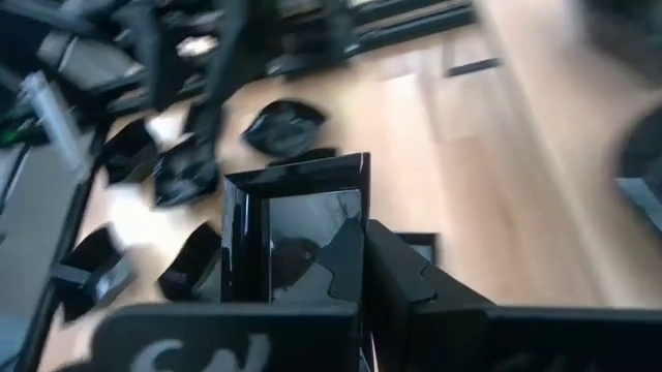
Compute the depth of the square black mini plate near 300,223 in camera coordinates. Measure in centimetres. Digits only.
12
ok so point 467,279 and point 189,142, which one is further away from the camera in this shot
point 189,142
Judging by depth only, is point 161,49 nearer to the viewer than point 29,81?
yes
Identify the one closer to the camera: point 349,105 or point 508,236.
point 508,236
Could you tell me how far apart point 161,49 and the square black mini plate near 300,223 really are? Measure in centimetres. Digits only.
20
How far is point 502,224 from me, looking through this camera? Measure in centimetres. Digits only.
31
